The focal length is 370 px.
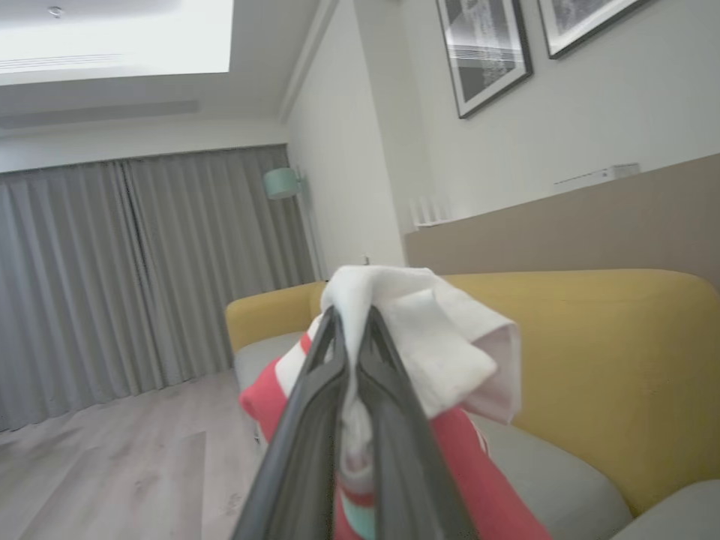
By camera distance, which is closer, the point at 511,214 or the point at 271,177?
the point at 511,214

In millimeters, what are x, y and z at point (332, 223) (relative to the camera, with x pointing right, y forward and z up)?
(-218, 2927, 365)

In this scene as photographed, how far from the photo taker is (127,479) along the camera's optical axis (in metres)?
1.626

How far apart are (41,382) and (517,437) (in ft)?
12.072

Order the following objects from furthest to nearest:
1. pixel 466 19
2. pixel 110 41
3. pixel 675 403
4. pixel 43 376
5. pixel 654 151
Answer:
pixel 43 376
pixel 110 41
pixel 466 19
pixel 654 151
pixel 675 403

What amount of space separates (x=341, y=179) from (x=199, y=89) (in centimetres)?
152.8

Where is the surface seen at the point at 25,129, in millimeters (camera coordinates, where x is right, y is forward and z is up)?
(-2780, 2909, 1178)

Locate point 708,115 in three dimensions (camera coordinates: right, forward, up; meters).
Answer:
(0.902, 0.944, 0.400)

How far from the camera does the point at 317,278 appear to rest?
3673 mm

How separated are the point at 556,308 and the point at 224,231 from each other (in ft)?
10.645

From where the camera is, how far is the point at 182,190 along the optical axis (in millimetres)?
3412

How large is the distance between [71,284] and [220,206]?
144.3cm

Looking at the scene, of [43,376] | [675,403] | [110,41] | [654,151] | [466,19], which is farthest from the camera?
[43,376]

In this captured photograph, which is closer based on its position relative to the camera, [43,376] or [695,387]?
[695,387]

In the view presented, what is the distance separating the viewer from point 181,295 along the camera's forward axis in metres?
3.330

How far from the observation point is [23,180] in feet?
9.678

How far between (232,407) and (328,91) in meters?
2.210

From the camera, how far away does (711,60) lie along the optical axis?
0.914 meters

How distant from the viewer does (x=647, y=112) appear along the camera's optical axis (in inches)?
42.46

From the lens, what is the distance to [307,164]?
10.625ft

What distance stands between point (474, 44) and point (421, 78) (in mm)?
443

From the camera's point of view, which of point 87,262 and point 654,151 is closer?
point 654,151

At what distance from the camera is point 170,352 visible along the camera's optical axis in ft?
10.673
